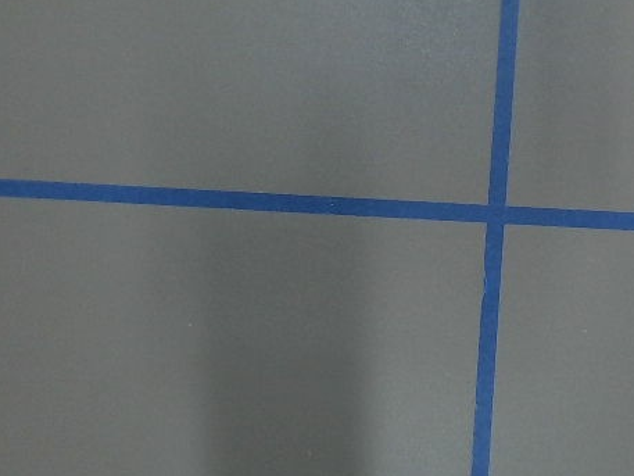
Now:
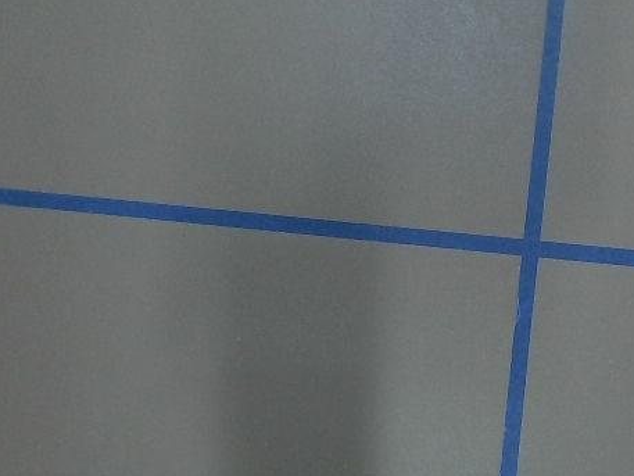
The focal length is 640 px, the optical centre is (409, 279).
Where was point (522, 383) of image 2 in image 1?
[492, 358]
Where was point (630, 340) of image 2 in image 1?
[605, 307]
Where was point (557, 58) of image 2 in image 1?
[516, 8]
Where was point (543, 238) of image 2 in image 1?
[508, 203]
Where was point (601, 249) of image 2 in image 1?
[571, 211]
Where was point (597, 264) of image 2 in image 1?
[567, 228]
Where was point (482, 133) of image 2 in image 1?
[439, 93]
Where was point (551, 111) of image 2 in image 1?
[512, 66]
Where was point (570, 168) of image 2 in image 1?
[535, 126]
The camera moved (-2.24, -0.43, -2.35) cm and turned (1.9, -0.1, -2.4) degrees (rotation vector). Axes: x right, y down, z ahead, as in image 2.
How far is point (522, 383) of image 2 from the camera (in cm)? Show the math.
In image 1: (492, 358)
Lens distortion: small
With the camera's turn undone = (492, 358) rotated by (-1.9, 0.1, 2.4) degrees = (490, 383)
Shift in x = 490 − 522 = -32 px
Pixels from centre = 490 − 409 = 81 px
Depth = (focal length × move right − pixels from centre × move ahead) ÷ shift = (640 × (-2.24) − 81 × (-2.35)) ÷ (-32) = (-1433.6 − (-190.35)) ÷ (-32) = -1243.25 ÷ (-32) = 38.9 cm
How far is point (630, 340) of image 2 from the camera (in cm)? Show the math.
In image 1: (605, 307)
Lens distortion: small
With the camera's turn undone = (605, 307) rotated by (-1.9, 0.1, 2.4) degrees = (605, 337)
Shift in x = 605 − 630 = -25 px
Pixels from centre = 605 − 409 = 196 px
Depth = (focal length × move right − pixels from centre × move ahead) ÷ shift = (640 × (-2.24) − 196 × (-2.35)) ÷ (-25) = (-1433.6 − (-460.6)) ÷ (-25) = -973 ÷ (-25) = 38.9 cm
